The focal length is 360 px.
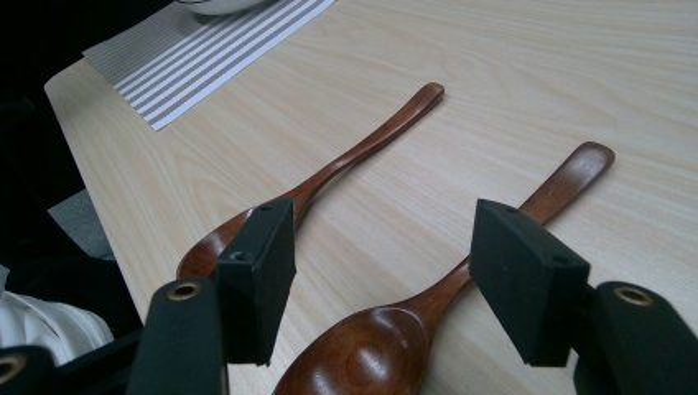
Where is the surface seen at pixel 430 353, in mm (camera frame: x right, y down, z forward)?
(32, 60, 137)

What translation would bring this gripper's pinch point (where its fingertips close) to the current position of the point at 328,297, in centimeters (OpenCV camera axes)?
(-1.8, 3.9, 5.2)

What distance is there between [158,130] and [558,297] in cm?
32.3

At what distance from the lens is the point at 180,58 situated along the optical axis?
15.29 inches

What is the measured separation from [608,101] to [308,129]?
6.83 inches

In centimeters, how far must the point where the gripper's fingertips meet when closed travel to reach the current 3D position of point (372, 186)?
8.6

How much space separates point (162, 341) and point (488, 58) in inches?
9.66

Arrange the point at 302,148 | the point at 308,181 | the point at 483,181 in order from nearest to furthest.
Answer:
the point at 483,181 → the point at 308,181 → the point at 302,148

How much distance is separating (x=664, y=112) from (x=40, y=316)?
38.6 centimetres

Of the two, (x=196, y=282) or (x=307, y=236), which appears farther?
(x=307, y=236)

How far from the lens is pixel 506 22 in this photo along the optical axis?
0.25 m

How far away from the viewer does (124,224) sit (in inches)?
9.50

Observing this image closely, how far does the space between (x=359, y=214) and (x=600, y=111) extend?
0.14 m

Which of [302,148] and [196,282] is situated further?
[302,148]

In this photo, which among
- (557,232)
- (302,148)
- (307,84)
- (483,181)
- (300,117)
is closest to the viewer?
(557,232)

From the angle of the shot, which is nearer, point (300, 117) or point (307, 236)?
point (307, 236)

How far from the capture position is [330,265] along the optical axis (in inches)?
6.87

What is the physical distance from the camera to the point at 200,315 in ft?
0.20

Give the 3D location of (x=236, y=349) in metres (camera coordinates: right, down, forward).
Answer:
(-0.022, 0.031, 0.071)

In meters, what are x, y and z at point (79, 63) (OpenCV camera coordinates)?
(-0.368, -0.183, 0.486)

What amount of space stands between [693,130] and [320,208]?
18.0cm

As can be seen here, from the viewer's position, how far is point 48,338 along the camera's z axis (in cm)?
22.8

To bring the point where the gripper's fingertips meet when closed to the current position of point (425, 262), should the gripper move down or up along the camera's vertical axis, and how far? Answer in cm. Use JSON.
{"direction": "down", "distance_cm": 2.3}

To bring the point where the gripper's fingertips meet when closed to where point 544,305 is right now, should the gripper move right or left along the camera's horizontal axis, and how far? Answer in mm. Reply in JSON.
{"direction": "right", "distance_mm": 29}

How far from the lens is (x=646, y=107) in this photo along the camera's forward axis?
0.18 meters

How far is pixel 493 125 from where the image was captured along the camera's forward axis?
199 millimetres

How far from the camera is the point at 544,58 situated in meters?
0.22
